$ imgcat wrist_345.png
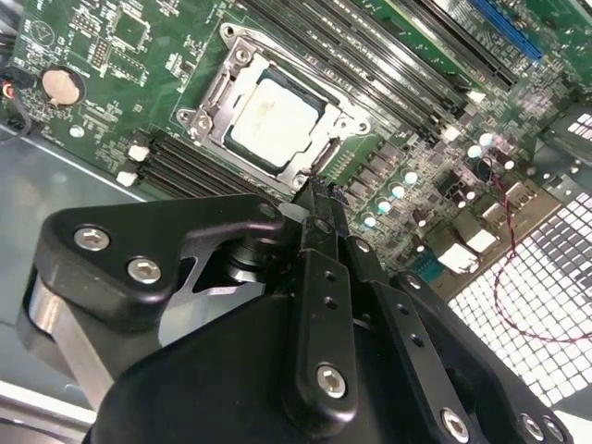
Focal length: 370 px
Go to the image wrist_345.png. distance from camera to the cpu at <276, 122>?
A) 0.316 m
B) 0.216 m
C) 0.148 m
B

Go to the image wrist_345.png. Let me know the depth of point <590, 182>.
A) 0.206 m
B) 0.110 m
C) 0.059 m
A

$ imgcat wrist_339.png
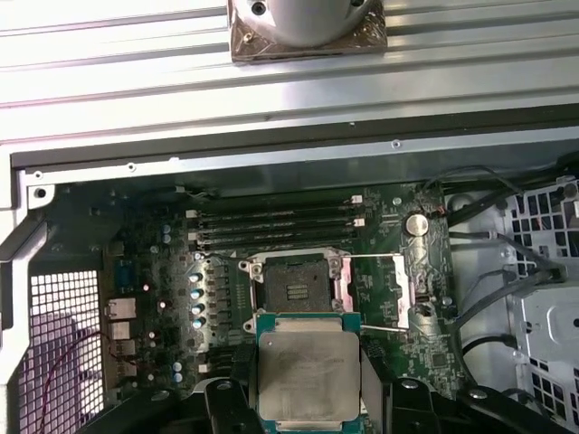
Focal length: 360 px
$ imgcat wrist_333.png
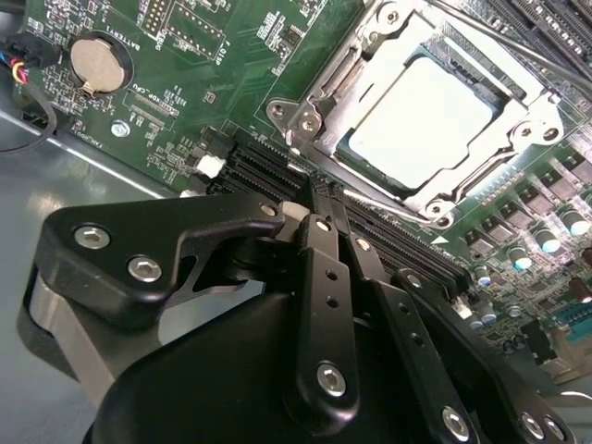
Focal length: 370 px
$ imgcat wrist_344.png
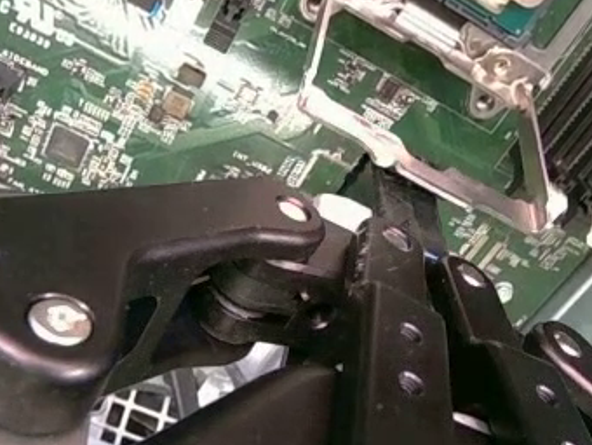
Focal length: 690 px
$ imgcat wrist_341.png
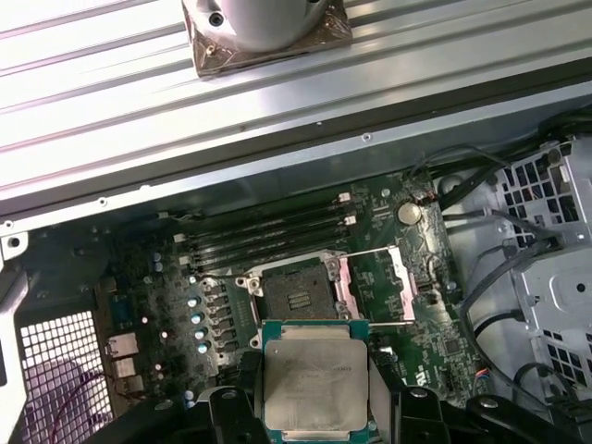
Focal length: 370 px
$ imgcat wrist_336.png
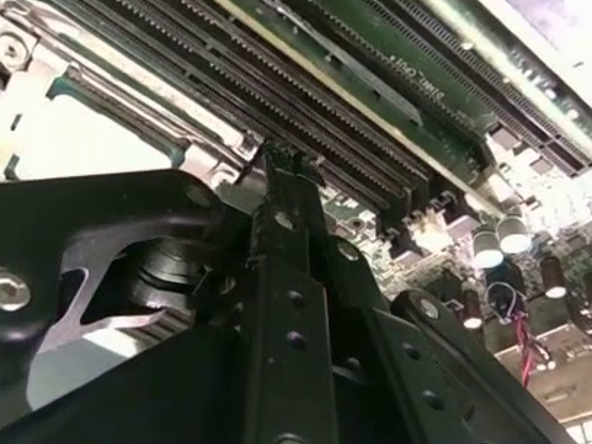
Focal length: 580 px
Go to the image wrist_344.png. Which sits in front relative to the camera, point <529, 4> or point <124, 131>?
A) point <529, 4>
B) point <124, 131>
A

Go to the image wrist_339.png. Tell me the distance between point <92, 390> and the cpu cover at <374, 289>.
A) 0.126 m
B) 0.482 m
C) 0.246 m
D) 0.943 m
C

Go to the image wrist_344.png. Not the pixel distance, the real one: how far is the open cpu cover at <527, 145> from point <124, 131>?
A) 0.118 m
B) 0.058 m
A

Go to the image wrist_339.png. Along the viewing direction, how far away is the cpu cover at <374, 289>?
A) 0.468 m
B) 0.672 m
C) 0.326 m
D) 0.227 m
C

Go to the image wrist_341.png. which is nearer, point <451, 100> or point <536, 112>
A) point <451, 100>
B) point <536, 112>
A

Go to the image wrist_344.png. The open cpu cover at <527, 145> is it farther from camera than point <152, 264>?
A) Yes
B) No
A

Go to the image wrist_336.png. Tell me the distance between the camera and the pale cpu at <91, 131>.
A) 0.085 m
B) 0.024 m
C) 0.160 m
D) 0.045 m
C

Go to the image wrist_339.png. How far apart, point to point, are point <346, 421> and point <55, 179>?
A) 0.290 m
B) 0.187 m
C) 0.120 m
B

